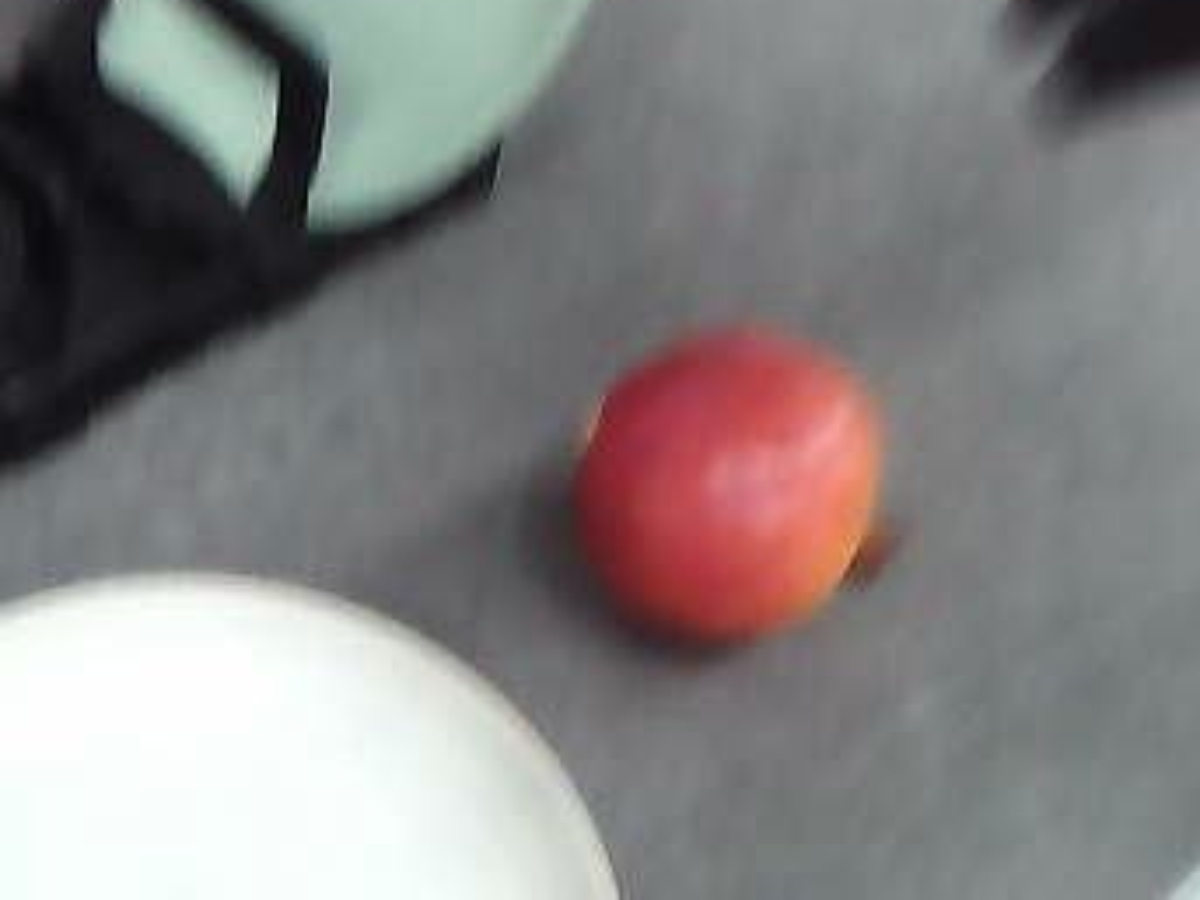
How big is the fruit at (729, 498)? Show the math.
Physical size ≈ 8.5 cm
Edge pixels: (729, 327), (729, 639)
Size in pixels = 639 − 327 = 312 px
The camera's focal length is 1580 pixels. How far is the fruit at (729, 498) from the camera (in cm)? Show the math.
Depth = focal length × physical size / size in pixels = 1580 × 8.5 / 312 = 43.0 cm
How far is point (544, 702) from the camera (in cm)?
43.7
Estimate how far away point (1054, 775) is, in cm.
44.7
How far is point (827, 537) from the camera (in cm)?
41.5
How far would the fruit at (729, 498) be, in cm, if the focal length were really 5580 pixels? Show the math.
Depth = focal length × physical size / size in pixels = 5580 × 8.5 / 312 = 152.0 cm
